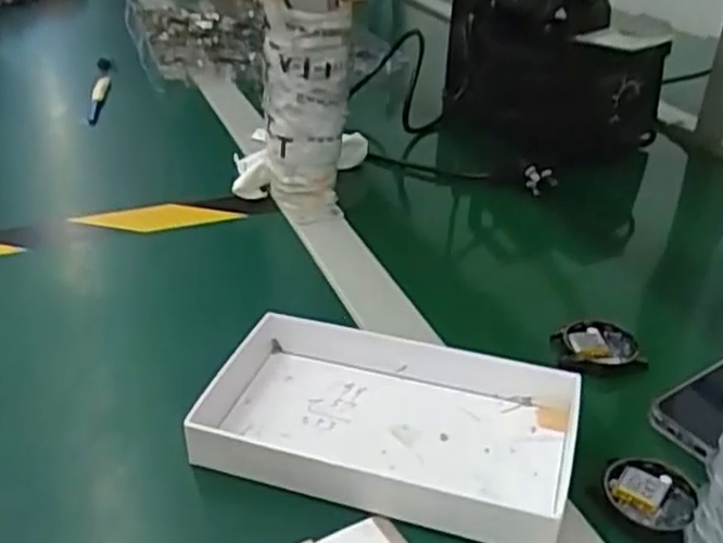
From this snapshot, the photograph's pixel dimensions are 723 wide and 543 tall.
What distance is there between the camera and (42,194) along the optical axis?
4.503ft

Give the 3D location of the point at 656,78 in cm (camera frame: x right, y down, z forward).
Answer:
(28.1, -18.3, 72.1)

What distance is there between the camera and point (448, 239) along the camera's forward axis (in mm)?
844

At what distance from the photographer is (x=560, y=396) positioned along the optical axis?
1.289 feet

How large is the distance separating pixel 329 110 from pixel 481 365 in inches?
9.58

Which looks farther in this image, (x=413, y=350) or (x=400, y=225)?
(x=400, y=225)

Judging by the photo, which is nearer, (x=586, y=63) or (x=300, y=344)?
(x=300, y=344)

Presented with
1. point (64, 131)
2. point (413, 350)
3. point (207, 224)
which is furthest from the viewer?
point (64, 131)

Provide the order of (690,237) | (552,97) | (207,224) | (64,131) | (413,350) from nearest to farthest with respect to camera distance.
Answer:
(413,350) < (207,224) < (552,97) < (690,237) < (64,131)

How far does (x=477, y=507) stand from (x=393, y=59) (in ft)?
2.141

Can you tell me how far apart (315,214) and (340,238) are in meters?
0.027

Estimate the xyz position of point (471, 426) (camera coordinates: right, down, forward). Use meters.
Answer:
(0.056, 0.079, 0.386)

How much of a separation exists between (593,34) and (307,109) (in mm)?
336

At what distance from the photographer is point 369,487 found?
331mm

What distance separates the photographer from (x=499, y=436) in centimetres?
38.1

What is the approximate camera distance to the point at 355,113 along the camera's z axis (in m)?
0.852

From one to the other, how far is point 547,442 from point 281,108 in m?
0.308

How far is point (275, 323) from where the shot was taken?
1.411ft

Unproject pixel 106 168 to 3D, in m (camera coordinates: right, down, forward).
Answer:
(-0.408, -0.165, 1.215)

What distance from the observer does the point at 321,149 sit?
1.848 ft

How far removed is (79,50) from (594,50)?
78.7cm

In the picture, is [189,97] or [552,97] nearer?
[552,97]

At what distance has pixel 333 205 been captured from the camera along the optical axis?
0.596 metres
